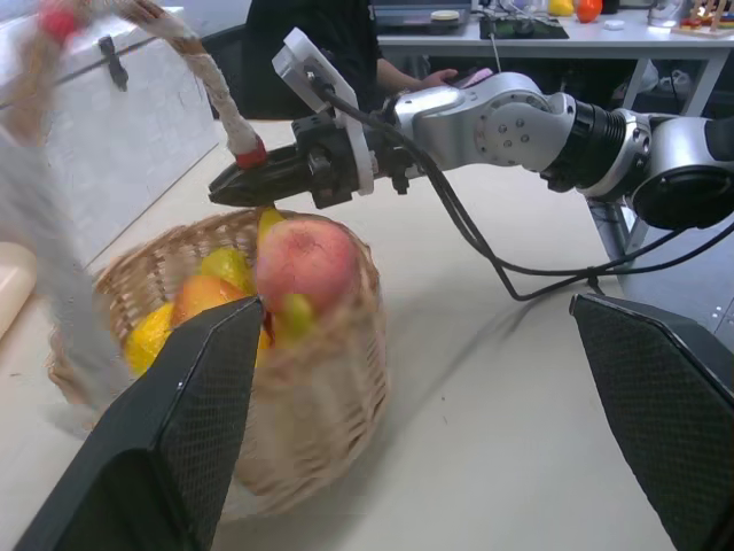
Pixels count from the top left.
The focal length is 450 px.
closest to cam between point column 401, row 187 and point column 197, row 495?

Point column 197, row 495.

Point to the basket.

column 321, row 379

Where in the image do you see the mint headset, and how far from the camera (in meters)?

No mint headset in view, so I can't say.

